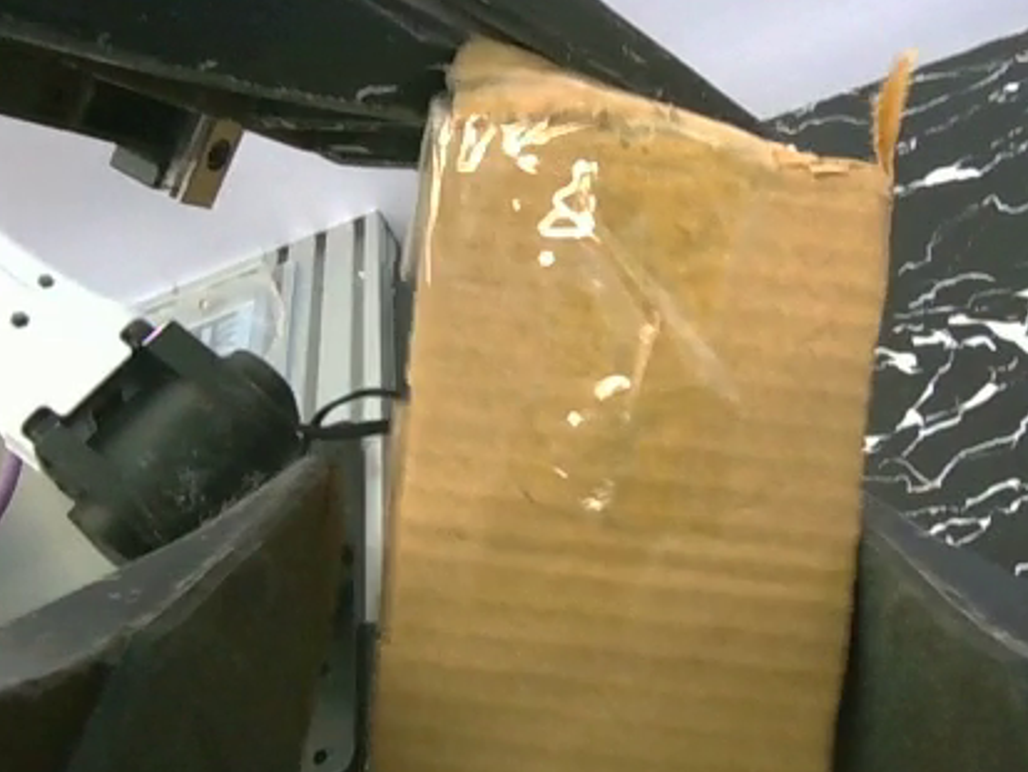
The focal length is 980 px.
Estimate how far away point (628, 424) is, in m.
0.11
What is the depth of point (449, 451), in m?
0.11
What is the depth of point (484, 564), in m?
0.11
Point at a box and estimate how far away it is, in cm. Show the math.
Position in the image: (623, 526)
Opposite edges: (395, 458), (858, 508)
Size in the image = √((858 - 395)² + (508 - 458)²) = 466 px
Real size ≈ 5.1 cm
Depth = focal length × real size / size in the image = 980 × 5.1 / 466 = 10.7 cm
